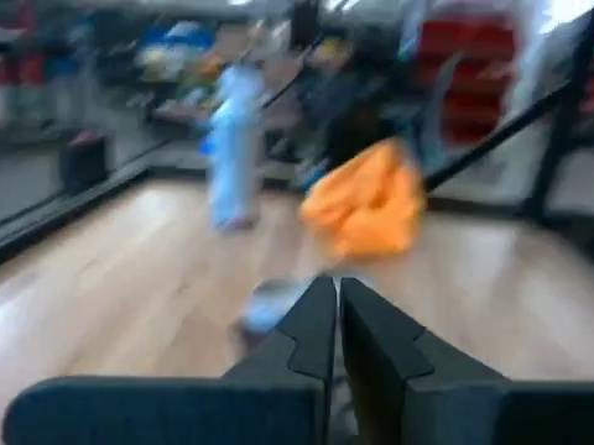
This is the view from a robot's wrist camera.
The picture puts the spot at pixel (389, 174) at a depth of 58.5 cm.
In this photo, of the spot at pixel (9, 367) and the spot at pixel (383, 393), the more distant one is the spot at pixel (9, 367).
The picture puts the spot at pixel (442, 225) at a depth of 68.9 cm.
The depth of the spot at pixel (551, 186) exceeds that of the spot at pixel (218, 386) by 69.0 cm.
